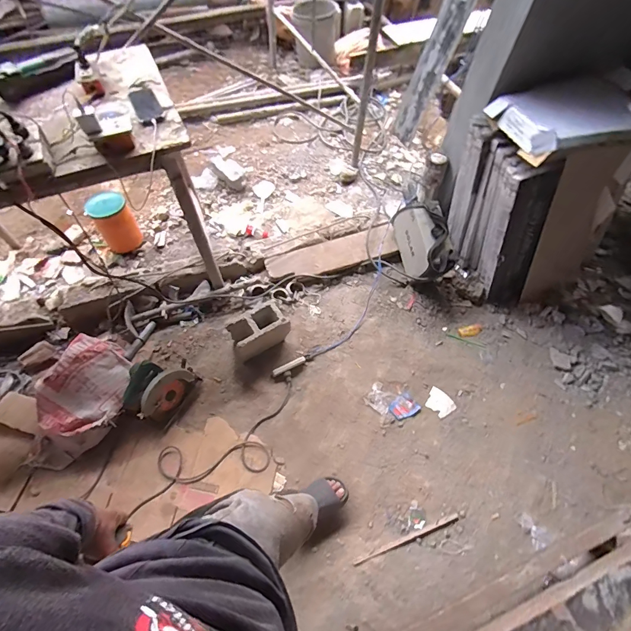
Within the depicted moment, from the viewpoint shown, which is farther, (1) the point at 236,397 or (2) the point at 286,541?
(1) the point at 236,397

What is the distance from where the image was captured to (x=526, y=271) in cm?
171.2

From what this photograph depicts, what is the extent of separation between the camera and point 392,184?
2.12 m

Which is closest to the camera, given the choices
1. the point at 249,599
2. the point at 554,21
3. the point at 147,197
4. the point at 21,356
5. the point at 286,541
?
the point at 249,599

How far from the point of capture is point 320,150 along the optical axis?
90.35 inches

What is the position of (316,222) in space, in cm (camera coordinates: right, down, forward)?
(0.7, -48.7, 193.3)

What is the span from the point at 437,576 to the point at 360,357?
819 millimetres

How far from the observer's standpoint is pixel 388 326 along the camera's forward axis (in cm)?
170.1

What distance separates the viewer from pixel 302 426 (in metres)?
1.47

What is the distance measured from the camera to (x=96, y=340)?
1455mm

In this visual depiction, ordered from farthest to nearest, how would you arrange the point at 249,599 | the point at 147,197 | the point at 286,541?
the point at 147,197
the point at 286,541
the point at 249,599

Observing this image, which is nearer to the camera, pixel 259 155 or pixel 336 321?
pixel 336 321

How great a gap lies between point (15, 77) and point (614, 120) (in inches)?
78.70

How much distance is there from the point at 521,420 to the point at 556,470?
0.20 meters

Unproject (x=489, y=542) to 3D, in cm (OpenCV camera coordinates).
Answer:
(60.6, 79.1, 129.3)

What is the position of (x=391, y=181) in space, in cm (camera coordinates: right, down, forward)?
(43.6, -77.6, 214.6)

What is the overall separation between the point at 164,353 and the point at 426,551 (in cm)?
125.8

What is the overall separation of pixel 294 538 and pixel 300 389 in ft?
2.61

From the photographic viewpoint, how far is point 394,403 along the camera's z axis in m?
1.52

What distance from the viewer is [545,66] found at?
1415mm

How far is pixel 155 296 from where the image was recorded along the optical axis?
167.9 cm

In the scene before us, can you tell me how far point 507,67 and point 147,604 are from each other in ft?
5.72
